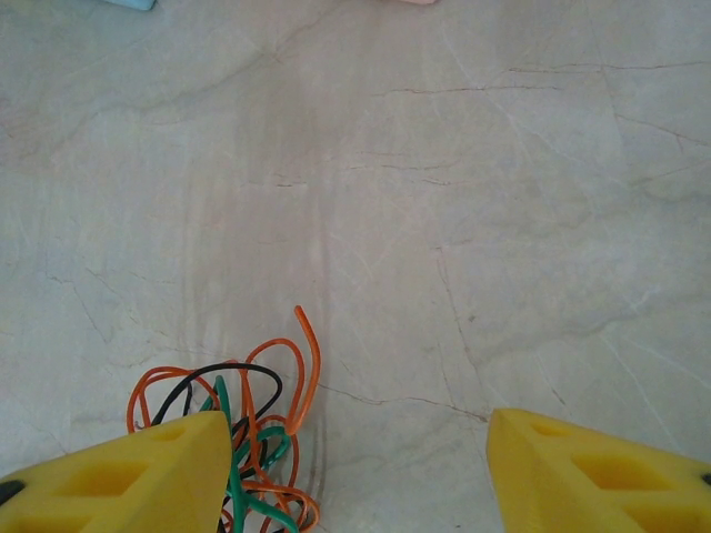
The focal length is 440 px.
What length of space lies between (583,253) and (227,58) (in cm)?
20.3

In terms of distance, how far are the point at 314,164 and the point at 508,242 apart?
0.294 ft

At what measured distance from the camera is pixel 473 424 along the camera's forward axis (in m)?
0.137

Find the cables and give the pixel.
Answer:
(258, 426)

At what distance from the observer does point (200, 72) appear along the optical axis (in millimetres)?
244

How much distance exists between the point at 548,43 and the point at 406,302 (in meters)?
0.100

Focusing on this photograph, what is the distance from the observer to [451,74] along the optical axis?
0.534 feet

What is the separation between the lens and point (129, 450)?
0.074 m

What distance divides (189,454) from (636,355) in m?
0.115

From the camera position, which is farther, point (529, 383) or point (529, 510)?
point (529, 383)

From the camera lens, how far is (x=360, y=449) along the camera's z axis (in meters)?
0.155

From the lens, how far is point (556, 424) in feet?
0.265

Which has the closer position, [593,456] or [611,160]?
[593,456]

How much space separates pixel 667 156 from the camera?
0.123m

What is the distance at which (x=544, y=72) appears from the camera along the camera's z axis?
14.5cm

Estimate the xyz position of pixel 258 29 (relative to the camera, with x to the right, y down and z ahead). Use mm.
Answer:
(-48, -124, 225)

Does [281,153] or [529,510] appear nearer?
[529,510]

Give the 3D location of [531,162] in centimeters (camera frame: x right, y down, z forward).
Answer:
(5.9, -3.4, 14.2)
